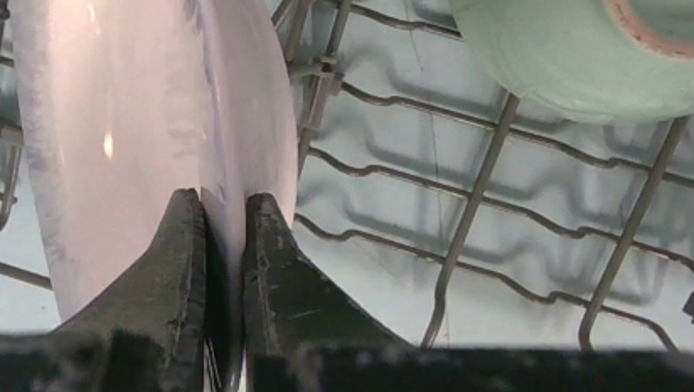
<question>Of the spot at pixel (357,63) and the spot at pixel (76,9), which sits deeper in the scene?</question>
<answer>Probably the spot at pixel (357,63).</answer>
<question>Compute the depth of the spot at pixel (81,165) in camera coordinates.</question>
<answer>It's roughly 234 mm from the lens.</answer>
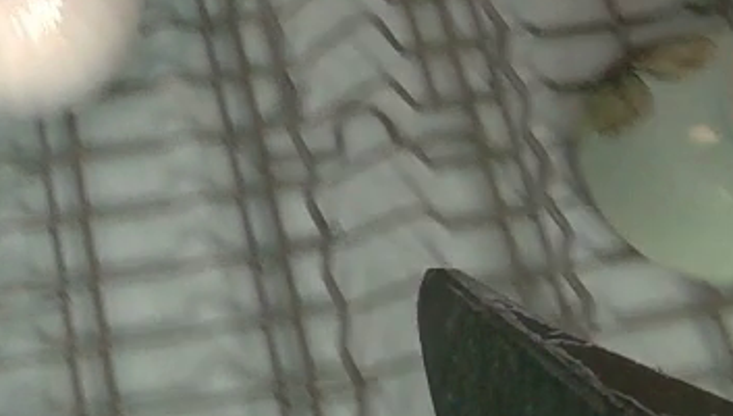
<question>Of the spot at pixel (447,410) and the spot at pixel (129,184), which sits deeper in the scene?</question>
<answer>Probably the spot at pixel (129,184).</answer>
<question>Compute the depth of the spot at pixel (337,377) in camera coordinates.</question>
<answer>It's roughly 393 mm from the lens.</answer>
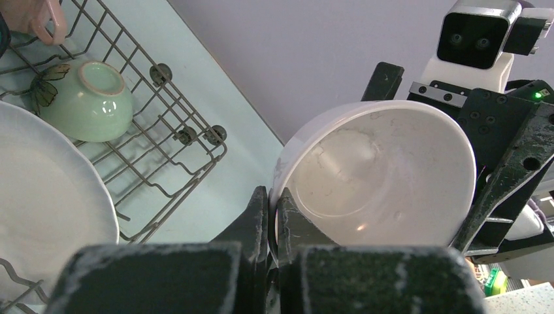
<question>Of the spot at pixel (360,61) and the spot at pixel (479,196), which sits deeper in the scene?</question>
<answer>Probably the spot at pixel (360,61).</answer>
<question>Compute the depth of the spot at pixel (260,23) in camera coordinates.</question>
<answer>It's roughly 680 mm from the lens.</answer>
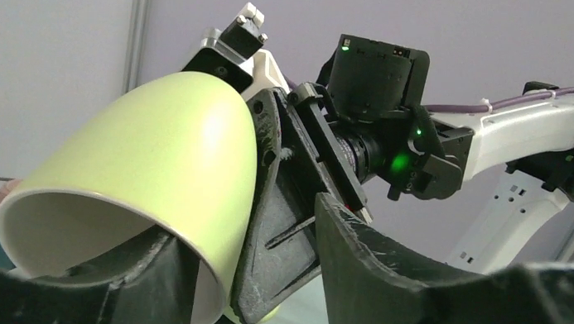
<question>Of the spot at pixel (311,9) and the spot at pixel (146,171), which sits deeper in the scene?</question>
<answer>Probably the spot at pixel (311,9).</answer>
<question>Compute the depth of the spot at pixel (19,33) in camera coordinates.</question>
<answer>It's roughly 581 mm from the lens.</answer>
